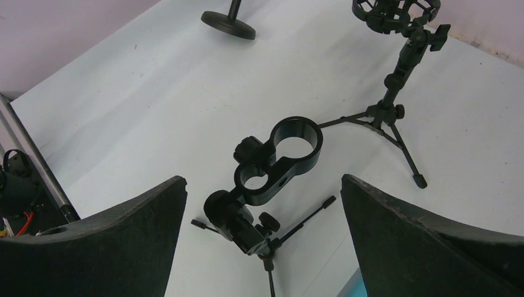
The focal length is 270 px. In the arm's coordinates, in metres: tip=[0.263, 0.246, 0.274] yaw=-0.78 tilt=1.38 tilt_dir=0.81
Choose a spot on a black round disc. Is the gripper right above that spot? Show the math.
Black round disc: at (217, 20)
Spot straight below the gripper: (263, 180)
Gap right in the image ≈ -0.109 m
Gap up in the image ≈ 0.393 m
Image right, in the arm's axes = (cos(yaw), sin(yaw)) = (cos(-0.78), sin(-0.78)) = (0.711, -0.703)
Image up, in the arm's axes = (-sin(yaw), cos(yaw)) = (0.703, 0.711)
Move = gap right × image right + gap up × image up = -0.109 × (0.711, -0.703) + 0.393 × (0.703, 0.711) = (0.199, 0.356) m
Goal = tip + move = (0.263, 0.246) + (0.199, 0.356) = (0.462, 0.602) m
Length of the move = √(0.199² + 0.356²) = 0.408 m
Lined up (within 0.02 m)? 0.408 ≥ 0.02, so no
